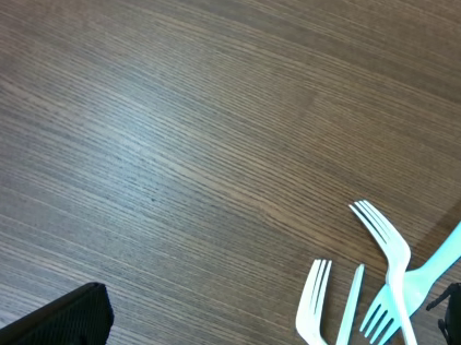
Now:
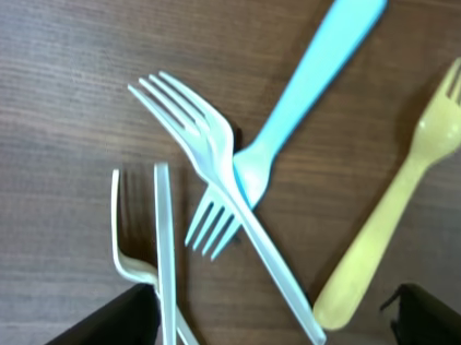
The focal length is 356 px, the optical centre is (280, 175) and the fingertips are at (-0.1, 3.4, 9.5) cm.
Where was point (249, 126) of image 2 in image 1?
[415, 253]
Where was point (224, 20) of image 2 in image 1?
[412, 177]
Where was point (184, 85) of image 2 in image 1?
[378, 213]
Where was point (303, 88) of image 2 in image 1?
[460, 239]
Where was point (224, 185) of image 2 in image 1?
[394, 293]
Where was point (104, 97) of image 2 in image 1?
[322, 206]
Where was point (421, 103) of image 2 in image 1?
out of view
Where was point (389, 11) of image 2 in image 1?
out of view
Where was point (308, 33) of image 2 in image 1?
out of view
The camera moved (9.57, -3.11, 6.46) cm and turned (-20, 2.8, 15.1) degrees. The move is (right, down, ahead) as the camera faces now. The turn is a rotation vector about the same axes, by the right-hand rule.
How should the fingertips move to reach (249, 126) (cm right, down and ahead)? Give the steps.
In image 1: (415, 253)
Lens distortion: small
With the camera's turn undone = (415, 253) rotated by (20, -2.8, -15.1) degrees = (395, 93)
Disparity in x = 395 − 249 = 146 px
Pixels from centre = 395 − 280 = 115 px
Depth = (focal length × move right − pixels from centre × move ahead) / disparity = (356 × 9.57 − 115 × 6.46) / 146 = (3406.92 − 742.9) / 146 = 2664.02 / 146 = 18.2 cm
Right of the camera = (x − centre x) × depth / focal length = (249 − 280) × 18.2 / 356 = -1.6 cm
Down from the camera = (y − centre y) × depth / focal length = (126 − 175) × 18.2 / 356 = -2.5 cm
Offset = (right, down, depth) − fingertips = (-1.6, -2.5, 18.2) − (-0.1, 3.4, 9.5) = (-1.5, -5.9, 8.7) cm
If I closed now, would that point be between the fingertips? no
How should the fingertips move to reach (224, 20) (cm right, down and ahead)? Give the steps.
In image 1: (412, 177)
Lens distortion: small
With the camera's turn undone = (412, 177) rotated by (20, -2.8, -15.1) degrees = (381, 15)
Disparity in x = 381 − 224 = 157 px
Pixels from centre = 381 − 280 = 101 px
Depth = (focal length × move right − pixels from centre × move ahead) / disparity = (356 × 9.57 − 101 × 6.46) / 157 = (3406.92 − 652.46) / 157 = 2754.46 / 157 = 17.5 cm
Right of the camera = (x − centre x) × depth / focal length = (224 − 280) × 17.5 / 356 = -2.8 cm
Down from the camera = (y − centre y) × depth / focal length = (20 − 175) × 17.5 / 356 = -7.6 cm
Offset = (right, down, depth) − fingertips = (-2.8, -7.6, 17.5) − (-0.1, 3.4, 9.5) = (-2.7, -11.0, 8.0) cm
If I closed now, would that point be between the fingertips? no
